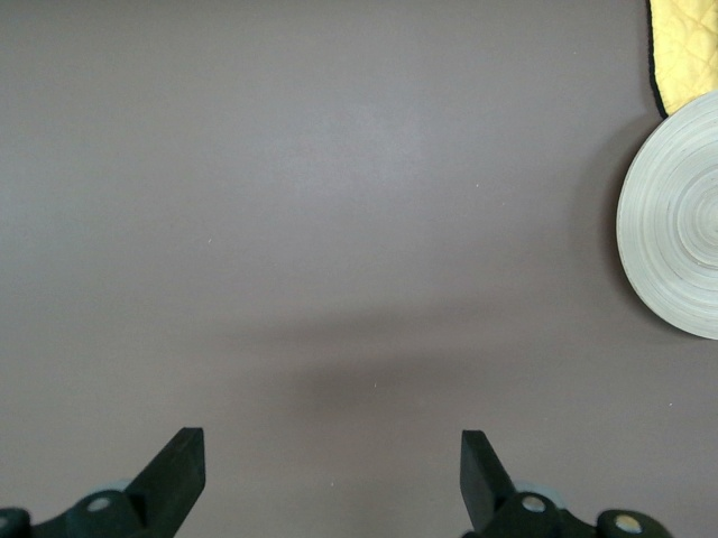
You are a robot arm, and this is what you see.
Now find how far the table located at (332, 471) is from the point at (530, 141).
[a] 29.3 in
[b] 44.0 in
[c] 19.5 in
[c]
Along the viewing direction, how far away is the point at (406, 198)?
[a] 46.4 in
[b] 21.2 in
[b]
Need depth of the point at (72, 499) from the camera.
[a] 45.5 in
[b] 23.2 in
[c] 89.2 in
[b]
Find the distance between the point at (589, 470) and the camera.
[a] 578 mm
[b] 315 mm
[a]
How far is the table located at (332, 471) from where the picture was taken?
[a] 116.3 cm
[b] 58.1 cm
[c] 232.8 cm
[b]
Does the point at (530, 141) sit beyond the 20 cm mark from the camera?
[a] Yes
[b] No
[a]
